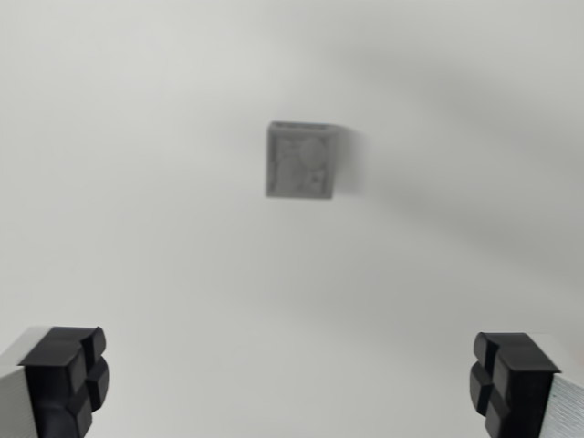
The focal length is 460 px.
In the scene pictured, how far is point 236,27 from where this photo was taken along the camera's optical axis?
380 mm

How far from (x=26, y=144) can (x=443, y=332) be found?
1.381 ft

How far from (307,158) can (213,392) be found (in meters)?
0.271

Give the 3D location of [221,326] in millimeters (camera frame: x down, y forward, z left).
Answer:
(104, 454, 77)

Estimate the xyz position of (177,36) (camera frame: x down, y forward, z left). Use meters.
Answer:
(-0.151, 0.383, 0.100)

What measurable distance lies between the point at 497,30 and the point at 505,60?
25 mm

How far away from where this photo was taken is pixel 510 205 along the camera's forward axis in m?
0.416

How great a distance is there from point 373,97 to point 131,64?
0.205 meters

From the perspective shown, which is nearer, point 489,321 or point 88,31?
point 88,31

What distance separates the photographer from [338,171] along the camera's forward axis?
41.0cm

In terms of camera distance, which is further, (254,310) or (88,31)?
(254,310)

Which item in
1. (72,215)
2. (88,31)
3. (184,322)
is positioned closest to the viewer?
(88,31)

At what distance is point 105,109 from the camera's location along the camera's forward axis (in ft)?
1.313

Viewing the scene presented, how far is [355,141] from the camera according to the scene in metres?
0.403

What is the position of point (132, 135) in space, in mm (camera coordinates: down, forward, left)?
(-74, 406, 145)

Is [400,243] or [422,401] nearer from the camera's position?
[400,243]

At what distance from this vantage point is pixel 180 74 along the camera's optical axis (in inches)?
15.39

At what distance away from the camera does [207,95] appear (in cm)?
39.5

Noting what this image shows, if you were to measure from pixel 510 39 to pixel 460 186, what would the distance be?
0.125m

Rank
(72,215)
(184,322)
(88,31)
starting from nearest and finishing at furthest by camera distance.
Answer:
(88,31), (72,215), (184,322)

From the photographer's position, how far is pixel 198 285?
44.3 centimetres

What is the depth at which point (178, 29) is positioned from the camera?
0.382m

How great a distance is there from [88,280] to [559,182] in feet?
1.445
